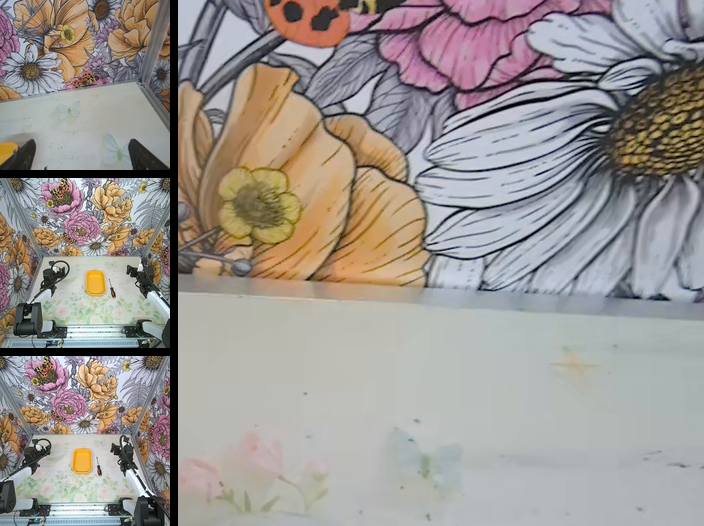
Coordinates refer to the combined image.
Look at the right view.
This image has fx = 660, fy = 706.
In this image, the depth of the surface at (638, 385) is roughly 0.507 meters.
Relative to the camera, the surface at (384, 174) is deeper than the surface at (370, 524) by 0.125 meters.
The distance from the camera to the surface at (456, 55) comes out to 0.435 meters.
